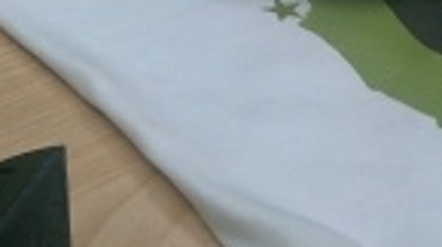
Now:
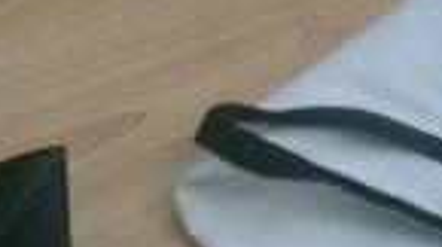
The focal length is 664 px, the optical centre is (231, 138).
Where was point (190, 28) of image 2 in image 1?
out of view
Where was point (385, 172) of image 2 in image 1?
out of view
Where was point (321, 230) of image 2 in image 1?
out of view
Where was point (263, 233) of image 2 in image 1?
out of view
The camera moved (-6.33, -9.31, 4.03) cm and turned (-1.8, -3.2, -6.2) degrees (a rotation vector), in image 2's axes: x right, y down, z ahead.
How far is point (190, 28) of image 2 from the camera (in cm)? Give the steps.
Same point in image 1: out of view, so can't triangulate
Depth by eye ≈ 23.4 cm
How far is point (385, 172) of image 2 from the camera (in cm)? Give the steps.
Same point in image 1: out of view, so can't triangulate
Depth by eye ≈ 19.7 cm
